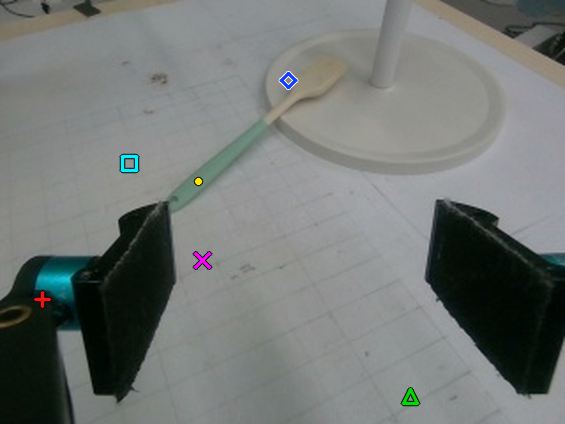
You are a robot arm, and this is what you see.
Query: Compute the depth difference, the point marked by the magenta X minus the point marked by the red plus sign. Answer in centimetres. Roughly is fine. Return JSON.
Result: {"value_cm": 17}
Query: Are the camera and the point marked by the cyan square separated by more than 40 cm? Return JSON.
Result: {"value": false}
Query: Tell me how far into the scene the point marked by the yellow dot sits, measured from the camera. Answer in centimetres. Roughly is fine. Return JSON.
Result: {"value_cm": 27}
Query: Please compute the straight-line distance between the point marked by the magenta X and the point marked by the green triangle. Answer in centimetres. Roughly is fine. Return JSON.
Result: {"value_cm": 14}
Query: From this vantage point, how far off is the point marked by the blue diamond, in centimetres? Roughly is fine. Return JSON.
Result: {"value_cm": 35}
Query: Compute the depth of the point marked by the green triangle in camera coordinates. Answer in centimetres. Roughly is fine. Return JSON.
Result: {"value_cm": 19}
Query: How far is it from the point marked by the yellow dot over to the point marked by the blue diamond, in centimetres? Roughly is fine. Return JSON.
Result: {"value_cm": 14}
